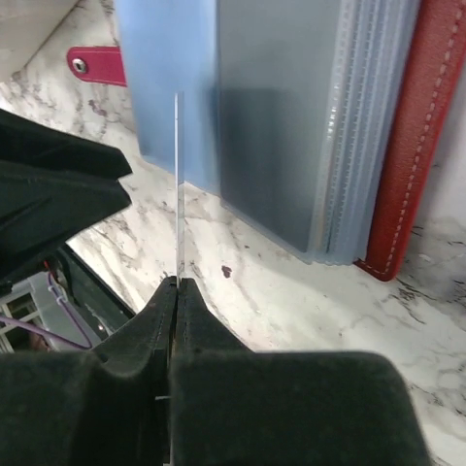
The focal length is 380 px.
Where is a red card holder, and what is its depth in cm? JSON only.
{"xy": [445, 21], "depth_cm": 8.9}
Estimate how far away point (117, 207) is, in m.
0.183
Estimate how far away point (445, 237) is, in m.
0.117
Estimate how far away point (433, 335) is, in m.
0.134
